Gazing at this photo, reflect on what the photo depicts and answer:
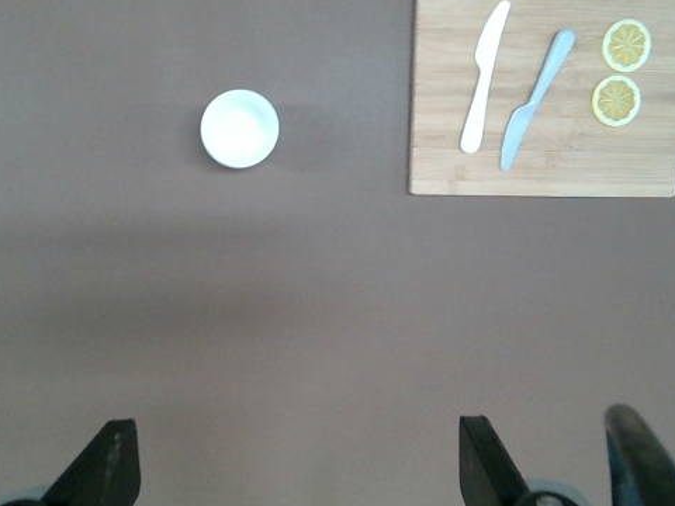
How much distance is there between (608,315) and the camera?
0.692 metres

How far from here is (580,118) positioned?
63.2 cm

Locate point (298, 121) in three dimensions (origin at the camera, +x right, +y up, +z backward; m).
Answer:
(-0.044, 0.151, -0.616)

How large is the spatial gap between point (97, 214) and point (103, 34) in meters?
0.200

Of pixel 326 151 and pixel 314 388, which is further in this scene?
pixel 314 388

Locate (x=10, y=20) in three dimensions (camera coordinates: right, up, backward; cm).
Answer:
(-35.5, 25.2, -57.1)

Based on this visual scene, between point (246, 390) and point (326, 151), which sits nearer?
point (326, 151)

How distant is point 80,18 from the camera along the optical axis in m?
0.576

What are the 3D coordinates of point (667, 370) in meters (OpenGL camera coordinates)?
(0.430, -0.153, -0.714)

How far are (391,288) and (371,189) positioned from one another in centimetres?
12.3

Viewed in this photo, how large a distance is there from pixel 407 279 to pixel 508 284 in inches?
5.00

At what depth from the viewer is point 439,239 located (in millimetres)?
655

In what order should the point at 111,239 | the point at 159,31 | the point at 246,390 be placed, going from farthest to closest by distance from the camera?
the point at 246,390
the point at 111,239
the point at 159,31

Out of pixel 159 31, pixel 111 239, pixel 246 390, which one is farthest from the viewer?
pixel 246 390

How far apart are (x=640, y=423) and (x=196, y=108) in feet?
1.868

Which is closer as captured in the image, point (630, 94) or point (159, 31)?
point (159, 31)

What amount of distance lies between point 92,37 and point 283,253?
32.0cm

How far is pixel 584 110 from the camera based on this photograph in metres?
0.631

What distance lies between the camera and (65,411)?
0.658m

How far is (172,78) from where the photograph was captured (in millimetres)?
596

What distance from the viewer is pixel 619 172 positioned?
650 mm

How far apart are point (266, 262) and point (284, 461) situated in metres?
0.257

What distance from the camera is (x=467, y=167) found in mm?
631
